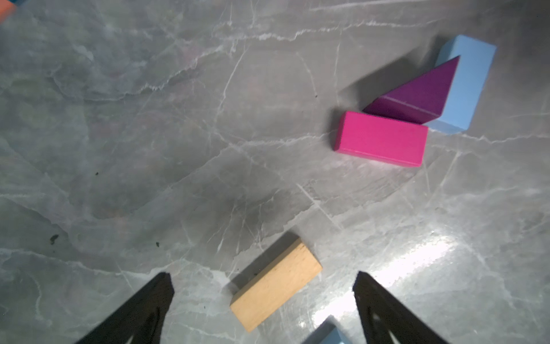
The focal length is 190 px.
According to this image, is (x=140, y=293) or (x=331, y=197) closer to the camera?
(x=140, y=293)

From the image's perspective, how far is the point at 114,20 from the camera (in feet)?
0.610

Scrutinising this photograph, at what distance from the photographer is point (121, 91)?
0.598 ft

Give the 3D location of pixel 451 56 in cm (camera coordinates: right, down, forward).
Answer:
(13.8, -8.1, 14.3)

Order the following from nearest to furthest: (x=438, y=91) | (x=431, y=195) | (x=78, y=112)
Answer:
(x=438, y=91)
(x=431, y=195)
(x=78, y=112)

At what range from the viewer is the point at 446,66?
134 mm

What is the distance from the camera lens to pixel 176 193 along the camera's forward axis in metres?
0.174

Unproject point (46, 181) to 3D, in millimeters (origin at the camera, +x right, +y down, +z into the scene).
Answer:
(-213, 8, 185)

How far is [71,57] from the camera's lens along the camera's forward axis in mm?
188

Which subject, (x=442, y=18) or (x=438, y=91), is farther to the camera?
(x=442, y=18)

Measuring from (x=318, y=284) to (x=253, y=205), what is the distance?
0.270 ft

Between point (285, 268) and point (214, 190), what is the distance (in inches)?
3.34

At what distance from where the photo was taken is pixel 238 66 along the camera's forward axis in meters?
0.174

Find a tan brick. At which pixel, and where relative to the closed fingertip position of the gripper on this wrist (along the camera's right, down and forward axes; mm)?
(276,285), offset (7, 32, 55)

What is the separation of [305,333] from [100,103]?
0.884 feet

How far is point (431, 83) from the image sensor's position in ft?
0.439

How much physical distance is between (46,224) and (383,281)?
1.014ft

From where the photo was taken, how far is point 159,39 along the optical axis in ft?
0.594
